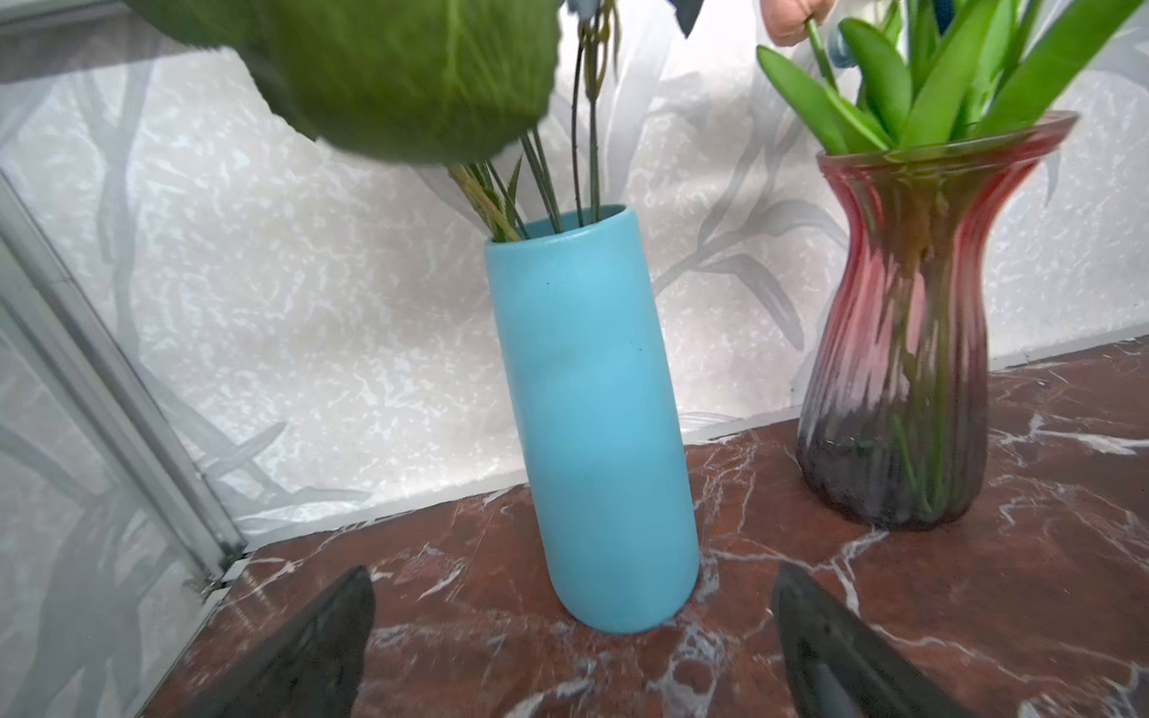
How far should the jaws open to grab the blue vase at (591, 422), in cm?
~8.3 cm
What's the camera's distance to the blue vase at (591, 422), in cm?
~19.0 cm
